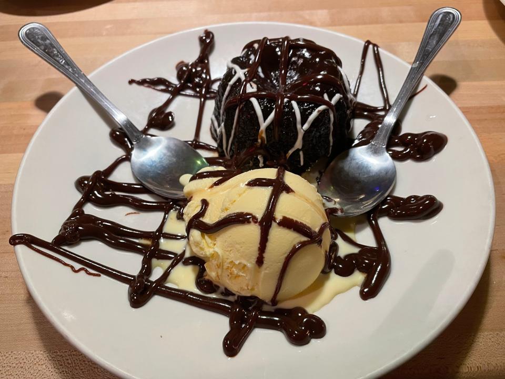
**Question:** Measure the width of the chocolate cake from the image.
[A] 8.1 cm
[B] 12.6 cm
**Answer:** A

**Question:** How broad is the scoop of vanilla ice cream?
[A] 14.5 cm
[B] 8.0 cm
**Answer:** B

